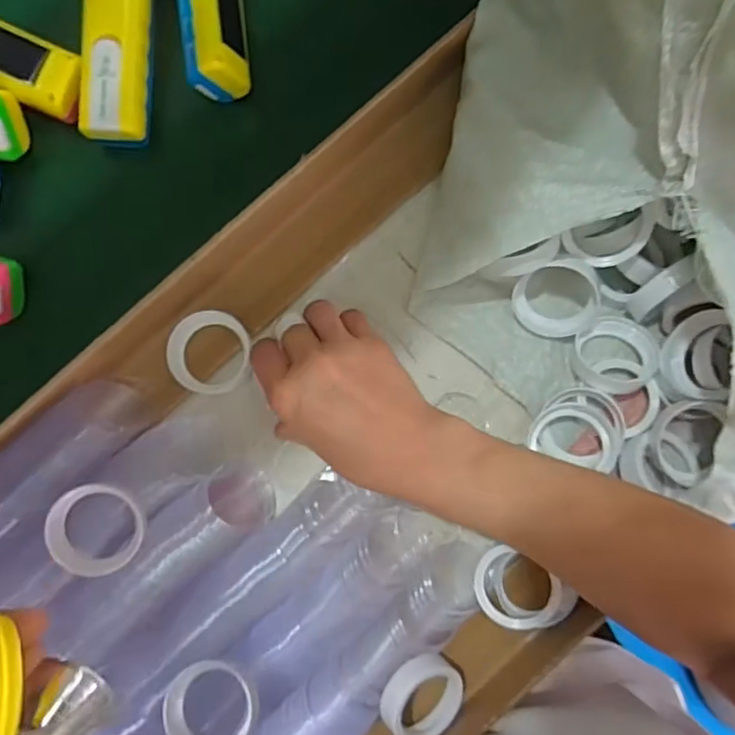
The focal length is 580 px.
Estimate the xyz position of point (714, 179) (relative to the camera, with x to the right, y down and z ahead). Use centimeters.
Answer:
(17.1, -9.0, 28.9)

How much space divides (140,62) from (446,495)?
1.173ft

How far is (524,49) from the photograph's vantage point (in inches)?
14.35

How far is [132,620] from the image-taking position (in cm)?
36.2

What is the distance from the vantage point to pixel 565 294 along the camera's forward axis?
397 millimetres

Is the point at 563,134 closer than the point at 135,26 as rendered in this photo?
Yes

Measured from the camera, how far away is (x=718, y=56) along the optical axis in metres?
0.245

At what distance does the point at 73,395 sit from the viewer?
1.187 feet

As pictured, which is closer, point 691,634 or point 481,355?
point 691,634

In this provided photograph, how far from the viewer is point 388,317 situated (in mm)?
402

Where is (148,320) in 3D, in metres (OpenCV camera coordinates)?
(-0.137, -0.027, 0.370)

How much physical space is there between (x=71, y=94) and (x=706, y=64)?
0.384m

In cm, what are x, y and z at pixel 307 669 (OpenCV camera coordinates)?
(-3.7, 18.9, 34.4)

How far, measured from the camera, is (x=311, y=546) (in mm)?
370

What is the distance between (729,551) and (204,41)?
438 millimetres

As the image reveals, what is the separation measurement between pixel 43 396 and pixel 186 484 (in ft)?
0.327

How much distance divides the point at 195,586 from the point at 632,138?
37.6 cm

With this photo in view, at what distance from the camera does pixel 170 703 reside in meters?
0.333

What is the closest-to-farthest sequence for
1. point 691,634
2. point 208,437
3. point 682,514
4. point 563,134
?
1. point 691,634
2. point 682,514
3. point 563,134
4. point 208,437

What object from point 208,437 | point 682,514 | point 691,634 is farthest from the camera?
point 208,437

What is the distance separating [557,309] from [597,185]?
0.099 meters

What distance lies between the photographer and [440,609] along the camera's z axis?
1.225ft

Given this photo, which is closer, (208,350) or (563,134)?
(563,134)
